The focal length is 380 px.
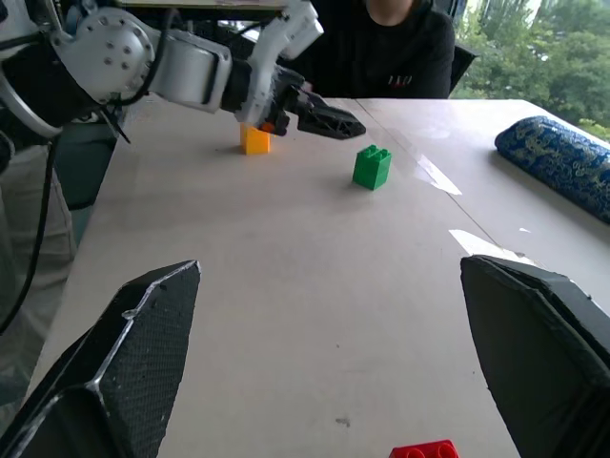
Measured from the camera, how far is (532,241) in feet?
1.191

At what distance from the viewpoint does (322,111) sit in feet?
1.192

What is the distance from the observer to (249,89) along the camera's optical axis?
33.2cm

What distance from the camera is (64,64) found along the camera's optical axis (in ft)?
0.888

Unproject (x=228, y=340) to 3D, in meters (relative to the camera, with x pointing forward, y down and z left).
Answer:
(0.254, 0.076, 0.050)

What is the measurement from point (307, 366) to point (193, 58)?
0.822 ft

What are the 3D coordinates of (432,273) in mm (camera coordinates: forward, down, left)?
(317, 38, -111)

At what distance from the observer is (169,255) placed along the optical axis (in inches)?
12.57

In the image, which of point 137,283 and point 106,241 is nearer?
point 137,283

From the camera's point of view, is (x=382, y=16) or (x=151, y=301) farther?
(x=382, y=16)

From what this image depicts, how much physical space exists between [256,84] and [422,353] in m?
0.255

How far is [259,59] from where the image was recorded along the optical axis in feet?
1.068

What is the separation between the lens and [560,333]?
63 millimetres

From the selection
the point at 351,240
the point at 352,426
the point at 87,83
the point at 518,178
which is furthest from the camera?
the point at 518,178

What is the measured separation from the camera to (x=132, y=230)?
343mm

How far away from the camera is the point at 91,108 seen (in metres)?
0.295

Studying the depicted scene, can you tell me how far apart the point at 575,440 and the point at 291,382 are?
0.627ft

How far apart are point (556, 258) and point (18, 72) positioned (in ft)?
1.538

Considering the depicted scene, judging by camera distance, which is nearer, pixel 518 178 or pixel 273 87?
pixel 273 87

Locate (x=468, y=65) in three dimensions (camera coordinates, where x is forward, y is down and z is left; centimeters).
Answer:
(87.8, -38.6, -39.4)

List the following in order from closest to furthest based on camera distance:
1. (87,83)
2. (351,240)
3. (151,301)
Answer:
1. (151,301)
2. (87,83)
3. (351,240)

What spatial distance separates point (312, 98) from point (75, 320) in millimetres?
272

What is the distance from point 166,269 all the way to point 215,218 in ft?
0.915
